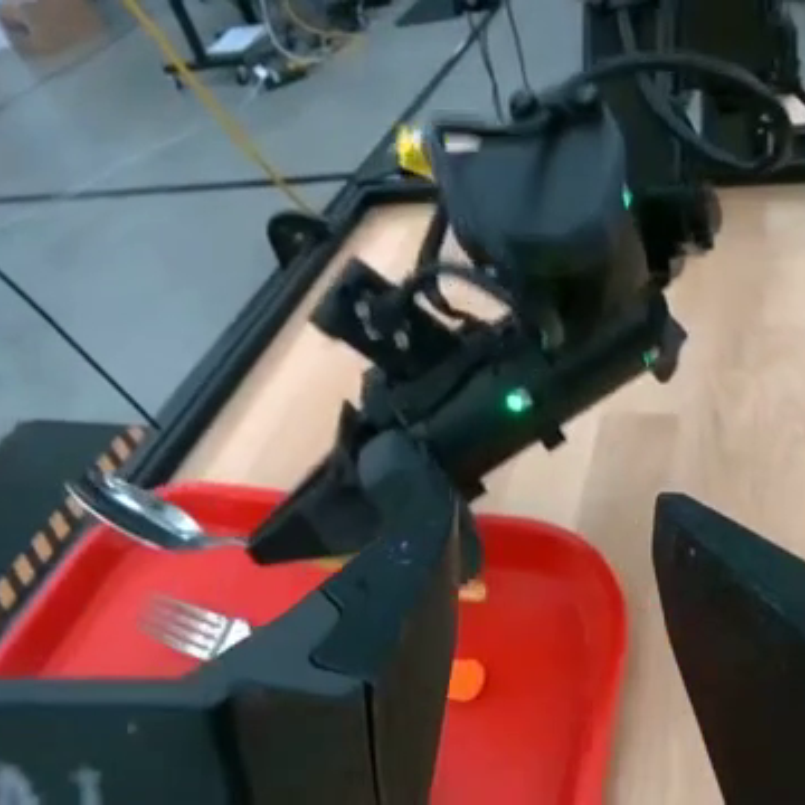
Operator: Determine if the end effector, advanced 34 centimetres along its pointing direction, would still be short of the tray located at [526, 736].
(A) No
(B) Yes
Robot: A
Operator: How far across, left or right, is the fork located at [195, 629] from the jaws?
(A) left by 18.9 centimetres
(B) right by 18.9 centimetres
Robot: A
Operator: Teleop check: in the wrist view, should I jog up or down to line up with the tray located at [526, 736], and how far?
(A) down by 21.0 centimetres
(B) up by 21.0 centimetres
Robot: A
Operator: How far forward, along the gripper's axis, is the fork located at [195, 629] from the tips of the jaws?
(A) 16.3 centimetres
(B) 43.1 centimetres
(C) 10.0 centimetres
(D) 26.5 centimetres
Robot: D
